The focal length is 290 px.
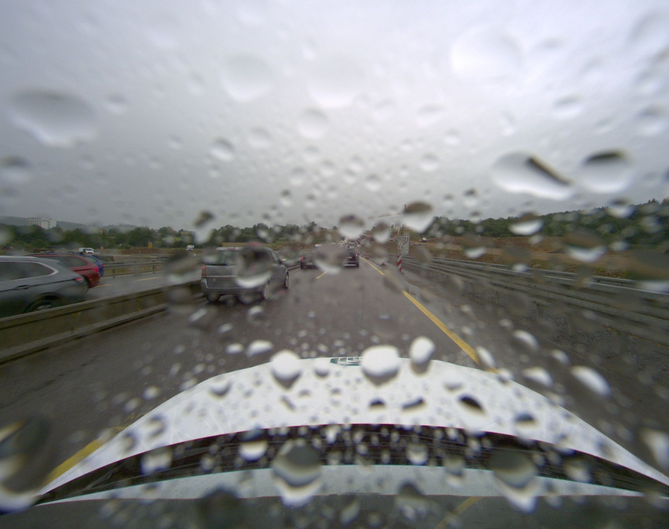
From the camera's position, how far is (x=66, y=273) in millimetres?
5324

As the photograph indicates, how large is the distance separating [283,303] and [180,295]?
285 cm

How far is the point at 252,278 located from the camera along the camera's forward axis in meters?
7.77

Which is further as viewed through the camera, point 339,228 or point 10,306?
point 339,228

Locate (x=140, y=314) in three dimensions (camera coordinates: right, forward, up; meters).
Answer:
(-4.34, 6.85, -1.08)

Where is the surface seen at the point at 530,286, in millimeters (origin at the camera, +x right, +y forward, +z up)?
(4321, 6226, -467)

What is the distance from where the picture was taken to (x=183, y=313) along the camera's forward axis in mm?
7556

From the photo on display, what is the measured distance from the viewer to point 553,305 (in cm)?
547

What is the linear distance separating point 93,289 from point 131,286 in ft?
2.45

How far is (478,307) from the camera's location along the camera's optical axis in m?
7.40

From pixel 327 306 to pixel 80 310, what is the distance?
4.92 m

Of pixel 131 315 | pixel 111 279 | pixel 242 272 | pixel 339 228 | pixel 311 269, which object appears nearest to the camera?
pixel 111 279

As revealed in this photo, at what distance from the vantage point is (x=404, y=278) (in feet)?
58.3

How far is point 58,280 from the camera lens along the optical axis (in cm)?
598

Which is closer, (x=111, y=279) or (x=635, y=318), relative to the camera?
(x=635, y=318)

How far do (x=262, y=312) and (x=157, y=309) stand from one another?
2454mm

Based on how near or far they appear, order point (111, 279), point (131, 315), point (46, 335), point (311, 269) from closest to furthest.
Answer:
1. point (46, 335)
2. point (111, 279)
3. point (131, 315)
4. point (311, 269)

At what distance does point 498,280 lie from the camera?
25.7 feet

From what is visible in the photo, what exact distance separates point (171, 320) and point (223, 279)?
1651 millimetres

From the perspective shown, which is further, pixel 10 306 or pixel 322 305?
pixel 322 305

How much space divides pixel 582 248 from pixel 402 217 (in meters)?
34.0

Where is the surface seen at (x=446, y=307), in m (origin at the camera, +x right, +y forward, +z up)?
(2.89, 7.44, -1.09)

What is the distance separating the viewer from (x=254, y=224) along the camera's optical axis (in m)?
7.80
